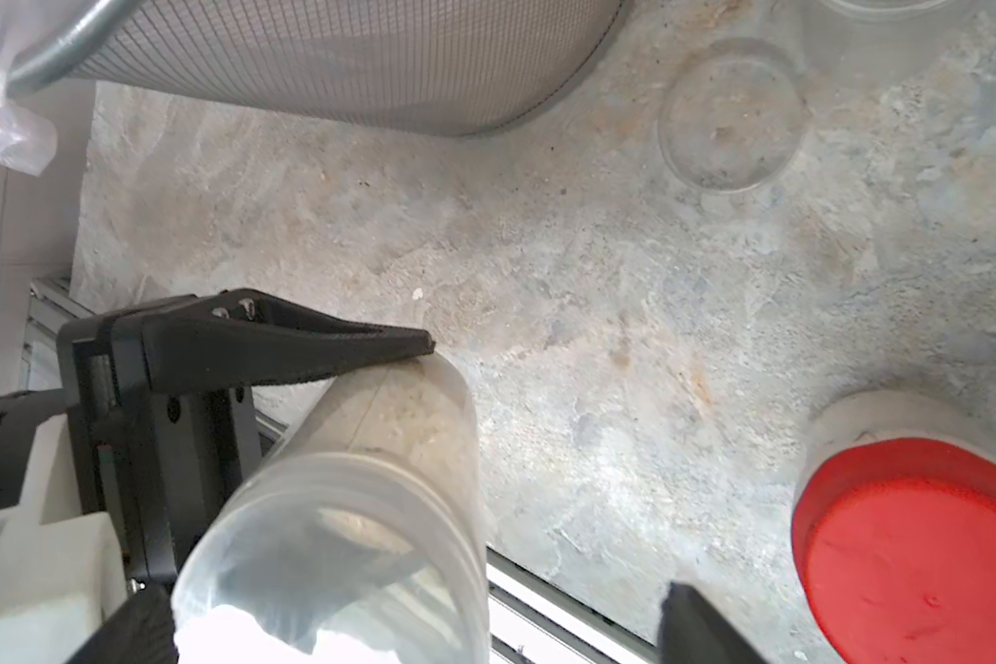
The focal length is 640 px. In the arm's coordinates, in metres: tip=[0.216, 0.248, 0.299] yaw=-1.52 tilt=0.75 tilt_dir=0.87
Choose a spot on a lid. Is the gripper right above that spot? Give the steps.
Lid: at (938, 568)
Where the gripper would land: (449, 583)
Gap right in the image: about 0.076 m
Gap up in the image: about -0.032 m (measured in the arm's xy plane; from this camera angle, the point appears above the landing spot)
Image right, in the arm's axes = (cos(yaw), sin(yaw)) = (cos(-1.52), sin(-1.52)) = (0.051, -0.999)
Image up, in the arm's axes = (-sin(yaw), cos(yaw)) = (0.999, 0.051)
Move = gap right * image right + gap up * image up = 0.076 * (0.051, -0.999) + (-0.032) * (0.999, 0.051) = (-0.028, -0.078) m
Target = tip + move = (0.216, 0.248) + (-0.028, -0.078) = (0.188, 0.170) m
Distance to move = sqrt((-0.028)^2 + (-0.078)^2) = 0.083 m
Lined up (within 0.02 m)? 0.083 >= 0.02, so no
